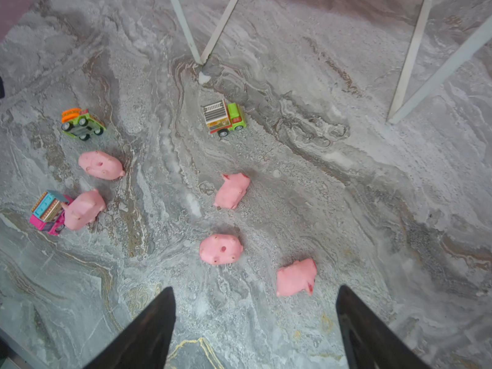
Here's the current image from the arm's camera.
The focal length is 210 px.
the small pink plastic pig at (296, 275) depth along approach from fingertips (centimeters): 8.9
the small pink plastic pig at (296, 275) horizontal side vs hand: right
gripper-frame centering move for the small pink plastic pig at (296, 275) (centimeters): 4.4 to the right / 8.9 down
